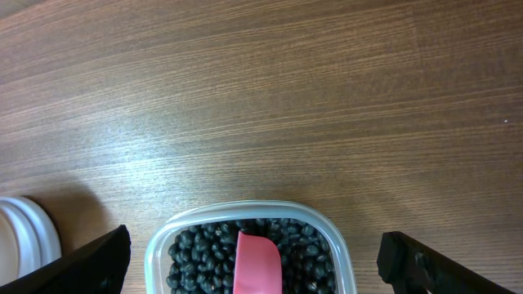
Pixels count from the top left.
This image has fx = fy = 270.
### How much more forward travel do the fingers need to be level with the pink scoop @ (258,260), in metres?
0.070 metres

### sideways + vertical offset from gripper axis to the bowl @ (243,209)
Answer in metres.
left: 0.012 metres, down: 0.054 metres

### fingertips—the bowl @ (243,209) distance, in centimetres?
10.5 centimetres

